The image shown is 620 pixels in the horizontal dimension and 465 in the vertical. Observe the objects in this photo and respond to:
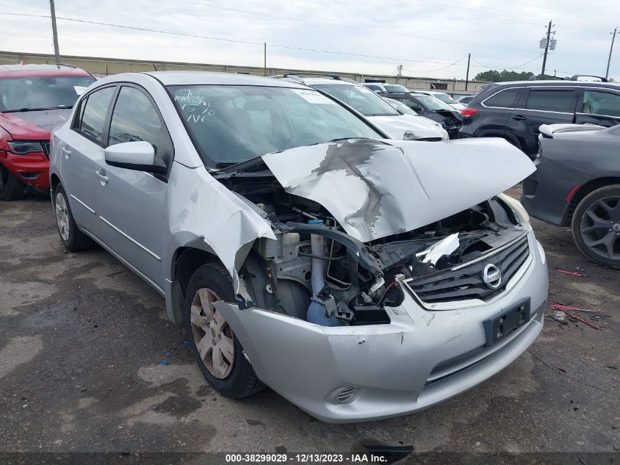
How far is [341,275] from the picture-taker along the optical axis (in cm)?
251

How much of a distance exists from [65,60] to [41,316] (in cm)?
3227

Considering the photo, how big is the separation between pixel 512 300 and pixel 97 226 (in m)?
3.22

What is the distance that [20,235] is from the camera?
5.88 metres

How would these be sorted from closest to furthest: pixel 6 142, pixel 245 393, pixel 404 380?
pixel 404 380 < pixel 245 393 < pixel 6 142

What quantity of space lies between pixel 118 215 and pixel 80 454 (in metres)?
1.74

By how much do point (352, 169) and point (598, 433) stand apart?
184cm

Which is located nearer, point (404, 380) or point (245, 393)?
point (404, 380)

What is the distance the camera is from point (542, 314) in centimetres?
293

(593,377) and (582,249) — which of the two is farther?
(582,249)

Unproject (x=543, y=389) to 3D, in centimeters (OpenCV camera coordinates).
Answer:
(134, 91, 293)

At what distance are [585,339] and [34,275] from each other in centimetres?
458

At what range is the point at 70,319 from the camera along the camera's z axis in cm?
380

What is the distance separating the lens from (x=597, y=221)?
481cm

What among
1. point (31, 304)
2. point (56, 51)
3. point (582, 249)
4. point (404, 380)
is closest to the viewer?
point (404, 380)

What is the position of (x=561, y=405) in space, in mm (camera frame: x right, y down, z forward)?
(1382, 948, 2794)

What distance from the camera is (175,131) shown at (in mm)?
3113

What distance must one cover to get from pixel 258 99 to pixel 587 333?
2.86m

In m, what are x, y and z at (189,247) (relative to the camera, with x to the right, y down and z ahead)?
(-0.68, 0.09, 2.86)

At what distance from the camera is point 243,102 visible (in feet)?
11.6

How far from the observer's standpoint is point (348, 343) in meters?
2.11

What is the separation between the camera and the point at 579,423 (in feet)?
8.66

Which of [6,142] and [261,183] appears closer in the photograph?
[261,183]
